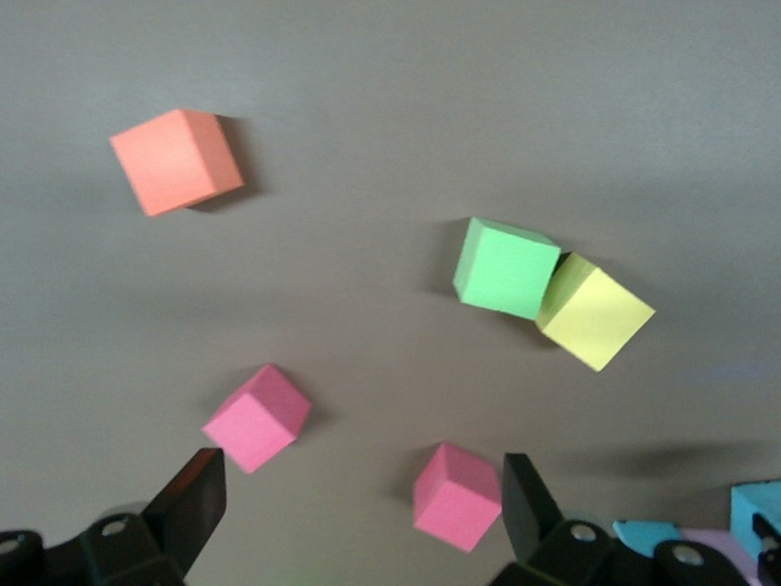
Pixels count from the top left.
Q1. fingertips to the green block at (508, 261) under 4 in? Answer yes or no.
A1. no

Q2. The yellow block at (590, 314) sideways from the fingers: how far? Report lengths in inches. Tell me briefly.
A2. Should be 6.3 in to the right.

Q3. What's the remaining forward stroke to the yellow block at (590, 314)? Report lengths in inches. Tell me briefly.
A3. Around 7.9 in to go.

